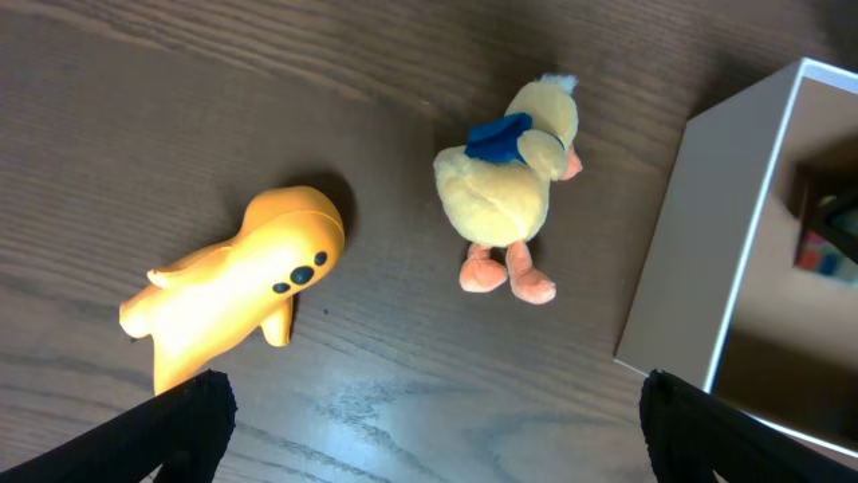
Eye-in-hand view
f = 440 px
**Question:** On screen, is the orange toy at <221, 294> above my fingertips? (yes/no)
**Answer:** yes

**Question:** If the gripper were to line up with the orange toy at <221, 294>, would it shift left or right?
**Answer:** left

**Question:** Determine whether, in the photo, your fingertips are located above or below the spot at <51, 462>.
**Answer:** above

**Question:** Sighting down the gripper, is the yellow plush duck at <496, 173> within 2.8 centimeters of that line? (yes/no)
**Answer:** no

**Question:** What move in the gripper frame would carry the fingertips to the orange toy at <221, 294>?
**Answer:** left 11.9 centimeters, down 6.3 centimeters, forward 13.6 centimeters

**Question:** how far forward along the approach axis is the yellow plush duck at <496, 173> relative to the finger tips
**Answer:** 17.7 centimeters

